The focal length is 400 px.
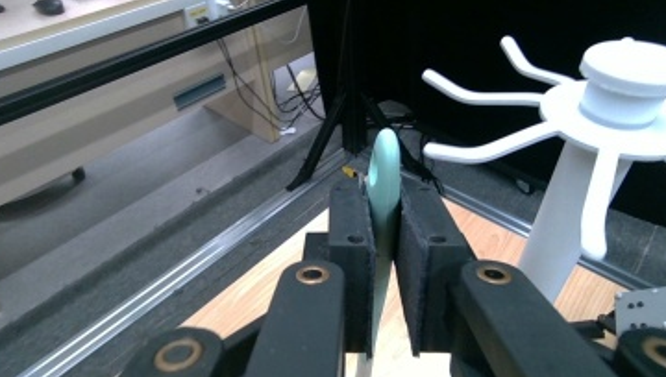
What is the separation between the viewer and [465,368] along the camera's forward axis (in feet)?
0.23

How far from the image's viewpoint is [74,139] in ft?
4.06

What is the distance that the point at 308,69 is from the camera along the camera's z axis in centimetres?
236.8

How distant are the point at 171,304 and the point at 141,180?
2.224 feet

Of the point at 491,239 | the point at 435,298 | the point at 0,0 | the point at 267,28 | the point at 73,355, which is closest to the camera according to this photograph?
the point at 435,298

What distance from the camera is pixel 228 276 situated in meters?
1.32

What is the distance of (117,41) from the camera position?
46.43 inches

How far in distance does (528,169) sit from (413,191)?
1552 mm

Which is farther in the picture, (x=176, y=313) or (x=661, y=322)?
(x=176, y=313)

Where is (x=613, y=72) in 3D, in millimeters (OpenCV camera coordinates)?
(74, -30, 104)

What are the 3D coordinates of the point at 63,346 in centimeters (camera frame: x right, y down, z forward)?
(-76.9, 45.2, 114.9)

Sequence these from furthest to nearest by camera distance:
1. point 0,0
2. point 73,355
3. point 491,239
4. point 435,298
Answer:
point 0,0 → point 73,355 → point 491,239 → point 435,298

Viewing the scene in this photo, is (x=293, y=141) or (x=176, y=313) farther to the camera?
(x=293, y=141)

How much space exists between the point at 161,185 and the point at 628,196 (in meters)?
1.71

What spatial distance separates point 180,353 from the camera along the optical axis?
0.186ft

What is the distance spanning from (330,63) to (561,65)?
0.82 m

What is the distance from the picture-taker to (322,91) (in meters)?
1.70

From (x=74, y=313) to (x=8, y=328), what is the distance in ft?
0.61

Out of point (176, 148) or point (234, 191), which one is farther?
point (176, 148)

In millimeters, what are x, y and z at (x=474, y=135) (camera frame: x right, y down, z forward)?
(552, -206, 1556)

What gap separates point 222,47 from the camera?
4.837ft

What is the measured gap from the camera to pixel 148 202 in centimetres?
160.0

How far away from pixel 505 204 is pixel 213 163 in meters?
1.22
